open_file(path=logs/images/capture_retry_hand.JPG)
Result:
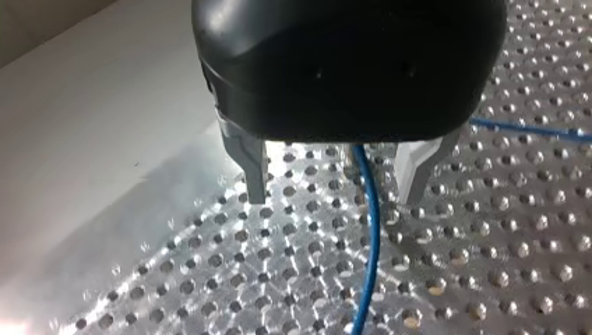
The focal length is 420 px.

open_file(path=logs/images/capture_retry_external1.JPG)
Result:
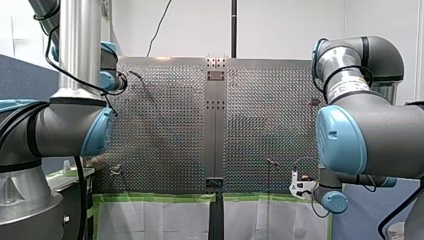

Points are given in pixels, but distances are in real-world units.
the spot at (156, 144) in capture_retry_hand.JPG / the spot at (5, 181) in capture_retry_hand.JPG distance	538 mm.
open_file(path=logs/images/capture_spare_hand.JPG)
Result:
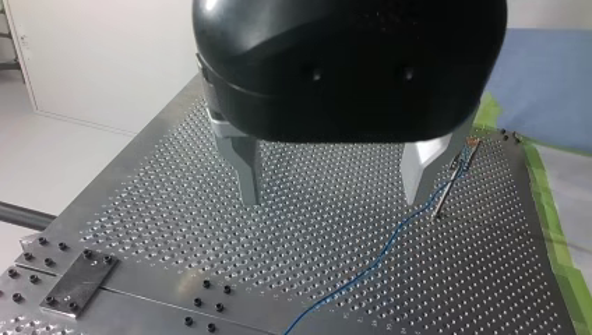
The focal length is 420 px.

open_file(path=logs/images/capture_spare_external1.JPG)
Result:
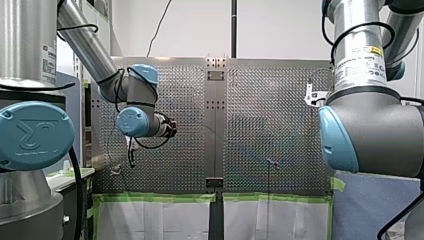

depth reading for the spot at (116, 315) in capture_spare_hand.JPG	539 mm.
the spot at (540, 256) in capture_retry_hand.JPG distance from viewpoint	203 mm.
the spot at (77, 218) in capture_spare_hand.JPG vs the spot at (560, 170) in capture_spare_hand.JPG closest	The spot at (77, 218) in capture_spare_hand.JPG.
